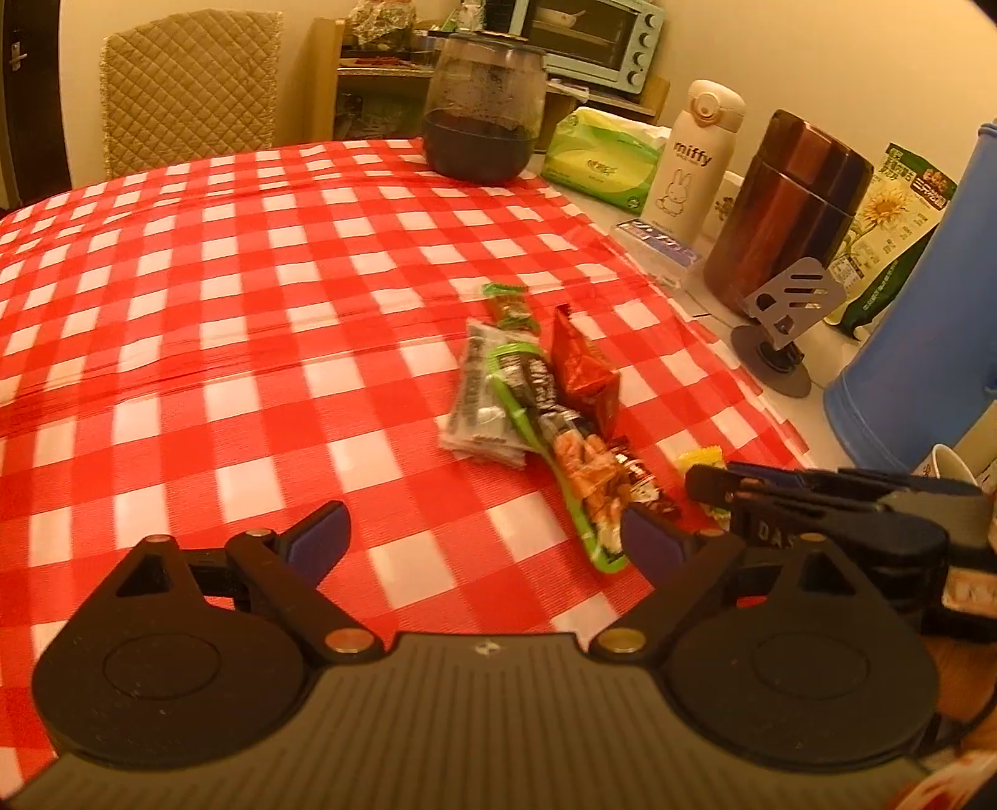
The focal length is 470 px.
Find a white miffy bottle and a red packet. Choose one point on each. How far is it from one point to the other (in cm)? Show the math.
White miffy bottle: pixel (697, 153), depth ≈ 37.8 cm
Red packet: pixel (586, 378), depth ≈ 22.2 cm
Gap across the image ≈ 27.8 cm
Depth gap = 37.8 − 22.2 = 15.6 cm
Straight-line distance = √(gap across the image² + depth gap²) = √(27.8² + 15.6²) = 31.9 cm
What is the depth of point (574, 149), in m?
0.500
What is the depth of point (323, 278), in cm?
29.8
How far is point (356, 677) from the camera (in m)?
0.052
